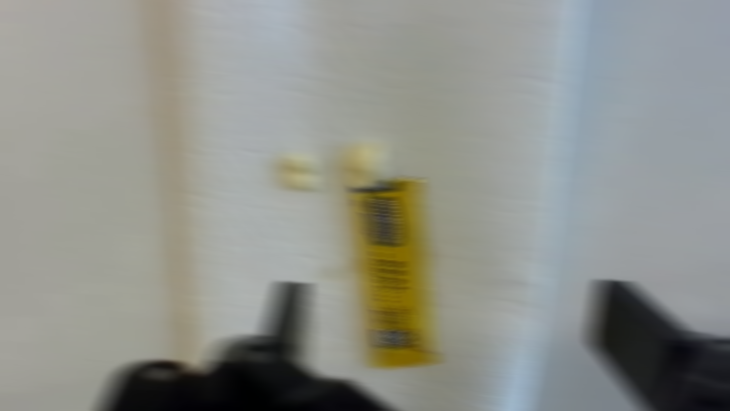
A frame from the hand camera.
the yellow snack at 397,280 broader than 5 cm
no
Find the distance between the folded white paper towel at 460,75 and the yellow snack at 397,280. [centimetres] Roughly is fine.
about 10 cm
